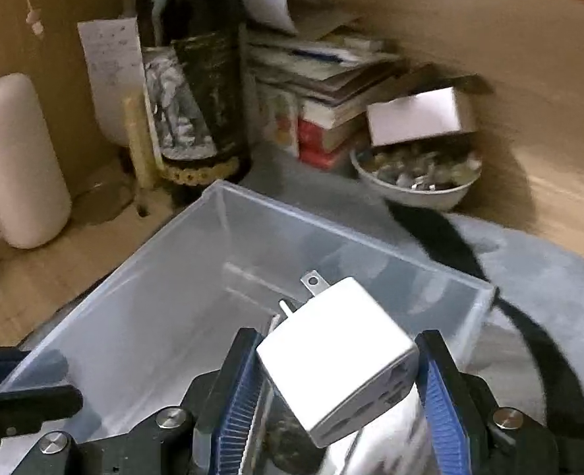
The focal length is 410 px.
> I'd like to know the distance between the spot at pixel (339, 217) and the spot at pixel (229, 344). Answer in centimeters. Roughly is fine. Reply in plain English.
The real-world distance between the spot at pixel (339, 217) and the spot at pixel (229, 344) is approximately 12 centimeters.
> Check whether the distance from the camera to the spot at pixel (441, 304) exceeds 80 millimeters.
yes
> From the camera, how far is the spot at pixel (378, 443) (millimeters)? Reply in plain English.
Seen from the camera, the spot at pixel (378, 443) lies at a depth of 158 millimeters.
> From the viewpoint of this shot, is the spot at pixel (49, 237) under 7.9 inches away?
no
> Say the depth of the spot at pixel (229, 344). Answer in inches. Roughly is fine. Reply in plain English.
In this image, the depth of the spot at pixel (229, 344) is roughly 10 inches.
